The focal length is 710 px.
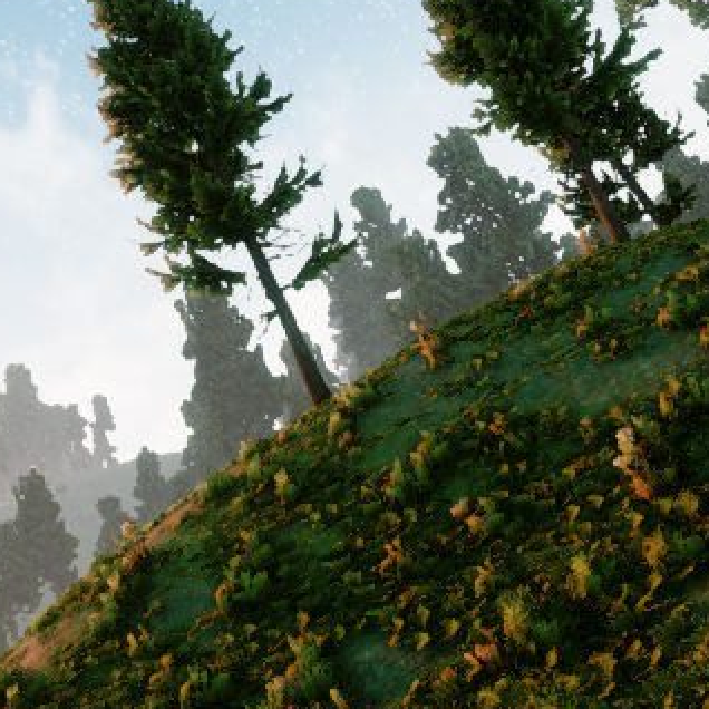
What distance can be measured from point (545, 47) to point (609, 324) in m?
10.8

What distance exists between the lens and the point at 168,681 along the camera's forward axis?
8.36m

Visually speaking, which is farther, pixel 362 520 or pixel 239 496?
pixel 239 496

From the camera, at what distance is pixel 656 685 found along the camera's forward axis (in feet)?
15.6

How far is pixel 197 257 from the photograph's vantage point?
17.7m

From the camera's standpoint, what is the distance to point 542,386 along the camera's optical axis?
36.4ft

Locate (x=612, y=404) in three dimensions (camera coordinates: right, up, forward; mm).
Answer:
(3285, -540, 9844)

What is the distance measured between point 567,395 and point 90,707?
708 centimetres

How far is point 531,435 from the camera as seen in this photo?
1002cm

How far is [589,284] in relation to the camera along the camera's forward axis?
1376 cm

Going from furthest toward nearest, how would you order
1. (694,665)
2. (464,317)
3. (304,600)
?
1. (464,317)
2. (304,600)
3. (694,665)

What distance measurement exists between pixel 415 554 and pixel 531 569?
5.22ft

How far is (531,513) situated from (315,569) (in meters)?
2.85

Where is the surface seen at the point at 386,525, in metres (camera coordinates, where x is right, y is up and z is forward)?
(0.37, -2.09, 9.87)

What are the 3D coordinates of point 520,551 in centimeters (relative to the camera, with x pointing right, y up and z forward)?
(166, -192, 801)

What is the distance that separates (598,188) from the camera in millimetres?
19596

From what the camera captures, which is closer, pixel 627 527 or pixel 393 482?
pixel 627 527

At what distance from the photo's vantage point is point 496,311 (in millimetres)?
14582

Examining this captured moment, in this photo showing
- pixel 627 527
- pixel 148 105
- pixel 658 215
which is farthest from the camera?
pixel 658 215

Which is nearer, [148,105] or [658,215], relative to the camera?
[148,105]

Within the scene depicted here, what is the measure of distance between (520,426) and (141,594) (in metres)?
5.98

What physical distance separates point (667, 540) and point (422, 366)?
7211mm

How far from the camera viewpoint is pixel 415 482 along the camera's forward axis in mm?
10063
